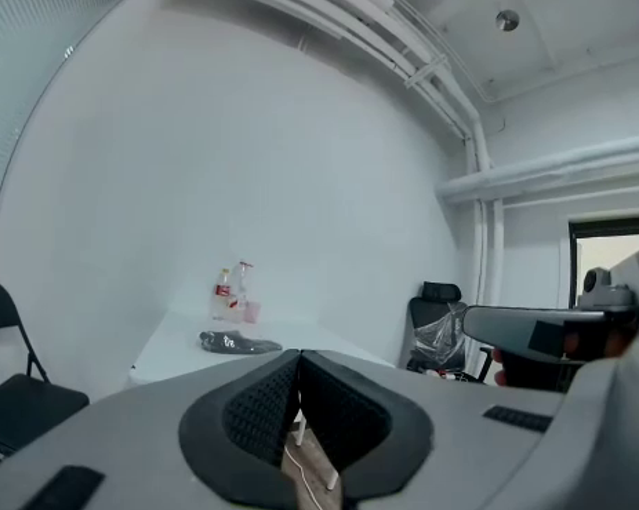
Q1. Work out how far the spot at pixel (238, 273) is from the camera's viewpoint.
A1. 987 mm

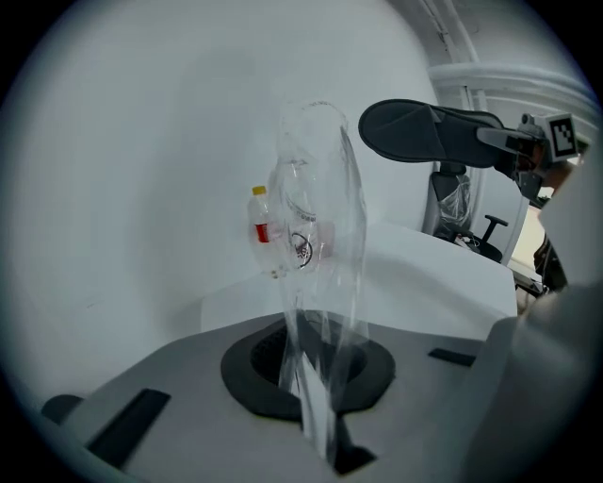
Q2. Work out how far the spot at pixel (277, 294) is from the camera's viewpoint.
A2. 338 mm

